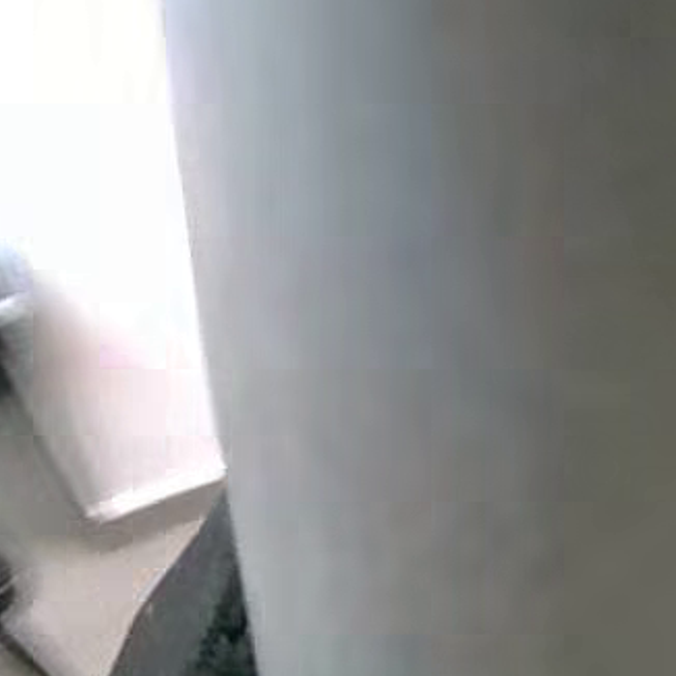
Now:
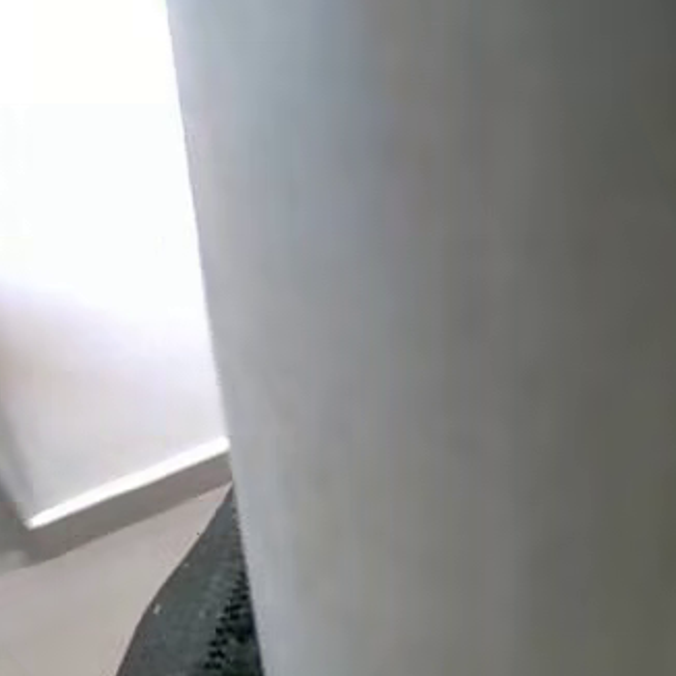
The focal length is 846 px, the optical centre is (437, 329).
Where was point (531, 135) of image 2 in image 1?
out of view
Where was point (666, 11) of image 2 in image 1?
out of view
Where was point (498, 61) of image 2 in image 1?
out of view
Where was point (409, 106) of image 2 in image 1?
out of view
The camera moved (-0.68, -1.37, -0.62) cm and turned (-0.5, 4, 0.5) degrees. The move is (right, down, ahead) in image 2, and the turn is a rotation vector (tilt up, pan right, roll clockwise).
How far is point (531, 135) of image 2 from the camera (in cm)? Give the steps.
Match in image 1: out of view, so can't triangulate
Depth ≈ 4.2 cm
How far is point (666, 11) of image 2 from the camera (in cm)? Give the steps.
Match in image 1: out of view, so can't triangulate
Depth ≈ 3.9 cm
